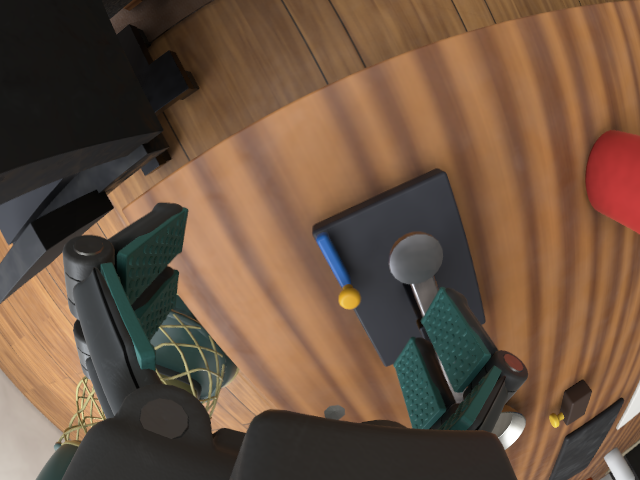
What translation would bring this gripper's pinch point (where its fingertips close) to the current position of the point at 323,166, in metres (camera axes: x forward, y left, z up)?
(0.092, -0.010, 0.080)

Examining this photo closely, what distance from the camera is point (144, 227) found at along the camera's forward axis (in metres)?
0.090

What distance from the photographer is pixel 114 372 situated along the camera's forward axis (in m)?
0.048

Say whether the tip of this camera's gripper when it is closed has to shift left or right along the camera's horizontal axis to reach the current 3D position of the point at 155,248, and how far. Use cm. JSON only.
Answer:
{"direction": "left", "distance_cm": 4.8}

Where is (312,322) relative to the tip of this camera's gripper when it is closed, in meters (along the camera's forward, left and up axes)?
(0.148, 0.000, -0.051)

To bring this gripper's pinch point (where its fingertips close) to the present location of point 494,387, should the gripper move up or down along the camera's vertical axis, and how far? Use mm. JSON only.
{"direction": "down", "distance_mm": 18}

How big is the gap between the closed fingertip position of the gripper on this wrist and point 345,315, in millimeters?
154

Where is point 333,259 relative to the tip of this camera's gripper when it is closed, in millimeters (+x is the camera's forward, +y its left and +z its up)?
(90, -17, 12)

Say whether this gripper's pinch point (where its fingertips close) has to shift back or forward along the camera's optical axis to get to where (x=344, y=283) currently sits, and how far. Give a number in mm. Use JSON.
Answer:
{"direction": "forward", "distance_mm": 98}

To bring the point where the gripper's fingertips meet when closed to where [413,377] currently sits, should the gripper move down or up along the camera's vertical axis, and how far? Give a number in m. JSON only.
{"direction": "down", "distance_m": 0.037}

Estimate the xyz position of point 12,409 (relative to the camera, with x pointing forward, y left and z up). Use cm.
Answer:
(148.4, 275.1, -151.6)

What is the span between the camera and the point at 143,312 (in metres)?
0.097

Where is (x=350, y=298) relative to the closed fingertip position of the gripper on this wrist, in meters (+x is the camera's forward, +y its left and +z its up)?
(0.082, -0.029, -0.015)

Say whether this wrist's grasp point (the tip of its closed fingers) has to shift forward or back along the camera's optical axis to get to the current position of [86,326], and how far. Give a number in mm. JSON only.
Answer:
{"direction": "back", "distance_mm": 78}

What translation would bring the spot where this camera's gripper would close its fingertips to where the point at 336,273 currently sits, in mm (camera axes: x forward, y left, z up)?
(94, -19, 1)

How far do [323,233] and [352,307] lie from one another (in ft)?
0.187

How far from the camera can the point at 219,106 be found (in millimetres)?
900

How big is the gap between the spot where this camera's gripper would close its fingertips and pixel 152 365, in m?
0.085
